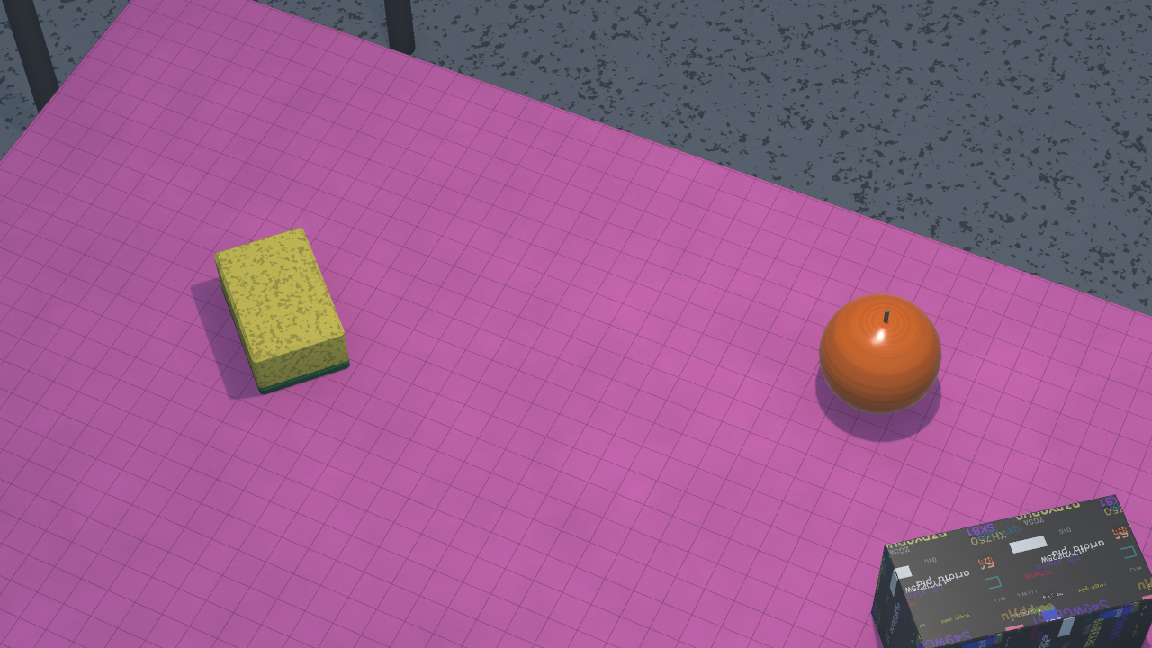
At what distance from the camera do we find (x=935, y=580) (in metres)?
1.146

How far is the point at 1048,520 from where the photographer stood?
1166mm

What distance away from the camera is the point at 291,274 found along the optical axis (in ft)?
4.322

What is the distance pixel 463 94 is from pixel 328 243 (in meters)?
0.146

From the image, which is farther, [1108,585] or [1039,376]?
[1039,376]

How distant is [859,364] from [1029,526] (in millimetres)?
145

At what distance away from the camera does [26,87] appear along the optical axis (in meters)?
2.395

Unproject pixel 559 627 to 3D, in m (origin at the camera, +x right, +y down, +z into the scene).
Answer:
(-0.009, 0.167, 1.218)

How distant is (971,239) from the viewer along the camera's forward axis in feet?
7.397

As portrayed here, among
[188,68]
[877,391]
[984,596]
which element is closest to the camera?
[984,596]

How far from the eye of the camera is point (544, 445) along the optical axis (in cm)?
128.8

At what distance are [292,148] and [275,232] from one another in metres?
0.068

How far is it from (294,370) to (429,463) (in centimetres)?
9.9

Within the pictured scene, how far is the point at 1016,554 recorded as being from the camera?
1.154 m

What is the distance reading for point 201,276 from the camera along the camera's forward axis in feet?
4.473

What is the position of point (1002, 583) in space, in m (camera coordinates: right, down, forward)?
(0.220, 0.134, 1.145)

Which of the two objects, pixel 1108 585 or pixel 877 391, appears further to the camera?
pixel 877 391

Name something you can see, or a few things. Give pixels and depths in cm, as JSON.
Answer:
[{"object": "sponge", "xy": [282, 310], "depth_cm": 130.2}]
